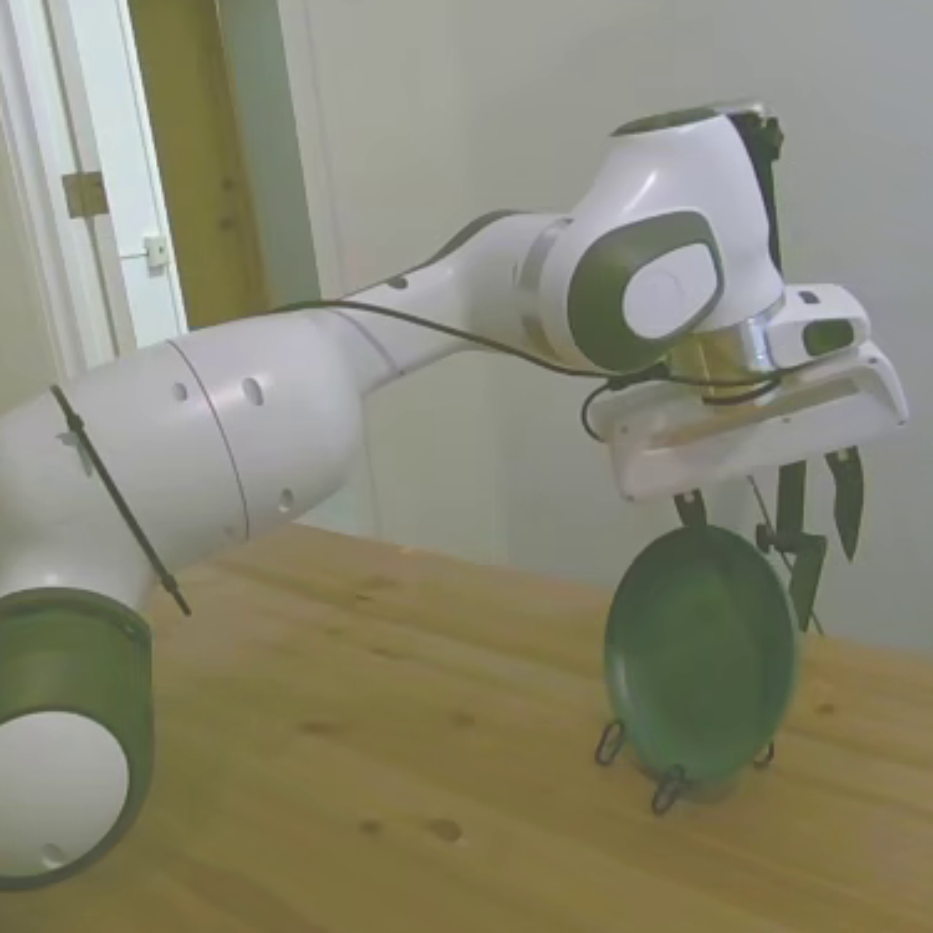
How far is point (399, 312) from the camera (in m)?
0.617
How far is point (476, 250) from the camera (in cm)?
63.6
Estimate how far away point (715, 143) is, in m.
0.571
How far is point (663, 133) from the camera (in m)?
0.568
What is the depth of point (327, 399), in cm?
47.8
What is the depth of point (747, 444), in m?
0.667
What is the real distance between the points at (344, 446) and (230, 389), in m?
0.070
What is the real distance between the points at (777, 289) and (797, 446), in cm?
11.7
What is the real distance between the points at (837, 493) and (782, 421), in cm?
7.5
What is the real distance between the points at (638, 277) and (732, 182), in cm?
9.5
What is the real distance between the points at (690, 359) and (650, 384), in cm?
5.0
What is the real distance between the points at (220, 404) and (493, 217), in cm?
28.8
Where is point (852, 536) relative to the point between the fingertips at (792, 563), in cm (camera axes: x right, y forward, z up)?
3.1, -2.9, 2.4
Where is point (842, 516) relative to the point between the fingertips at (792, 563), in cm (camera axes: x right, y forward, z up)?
2.1, -3.5, 3.9
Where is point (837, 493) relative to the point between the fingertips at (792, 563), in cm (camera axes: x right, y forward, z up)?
1.4, -4.2, 5.5
